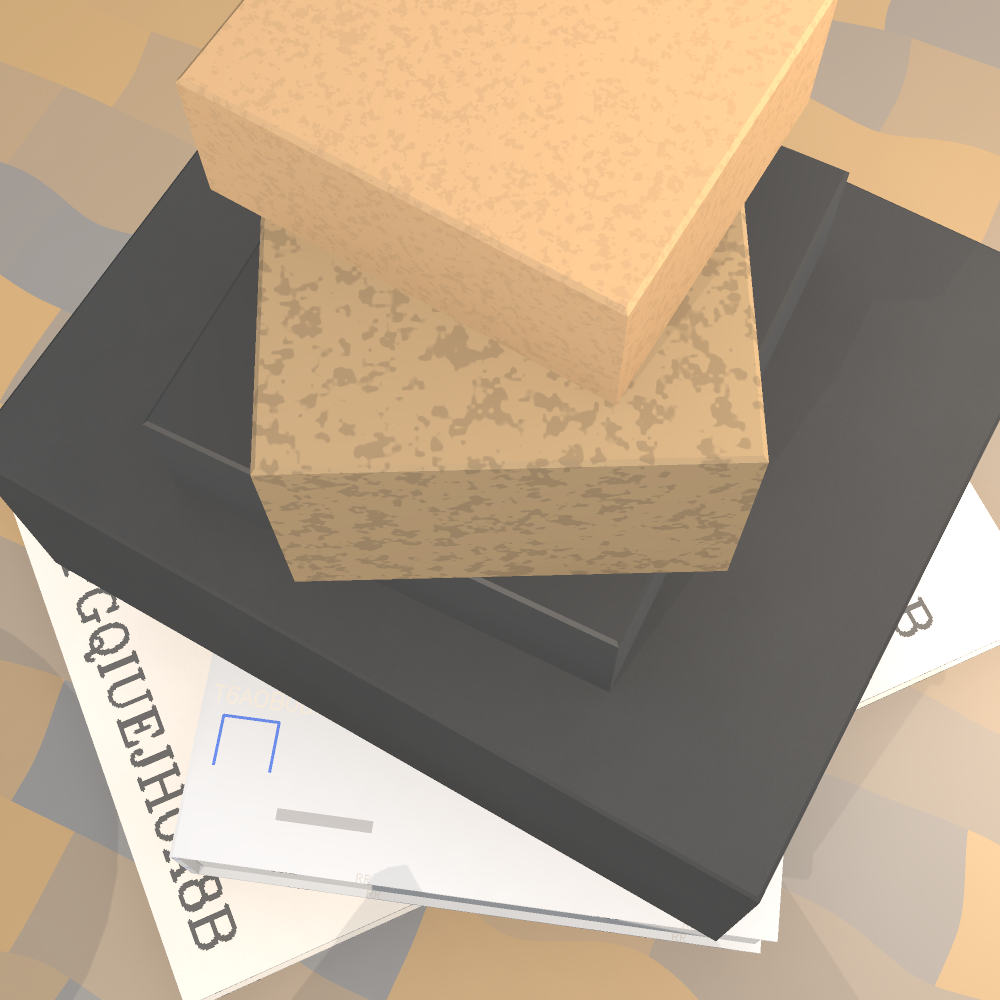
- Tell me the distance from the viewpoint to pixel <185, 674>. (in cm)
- 40.9 centimetres
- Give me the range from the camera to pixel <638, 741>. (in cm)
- 30.1 centimetres
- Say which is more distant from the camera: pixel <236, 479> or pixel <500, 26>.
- pixel <236, 479>
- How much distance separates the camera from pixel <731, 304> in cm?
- 24.1 centimetres
